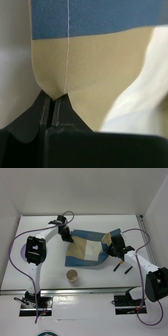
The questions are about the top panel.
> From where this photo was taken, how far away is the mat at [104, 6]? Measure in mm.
164 mm
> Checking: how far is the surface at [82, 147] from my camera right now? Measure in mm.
33 mm
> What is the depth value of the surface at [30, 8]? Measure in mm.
135 mm
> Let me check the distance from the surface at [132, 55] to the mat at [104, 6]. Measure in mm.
74 mm
